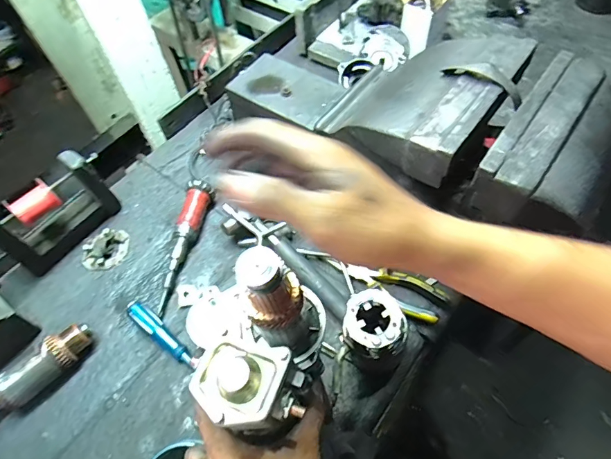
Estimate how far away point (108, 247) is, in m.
0.640
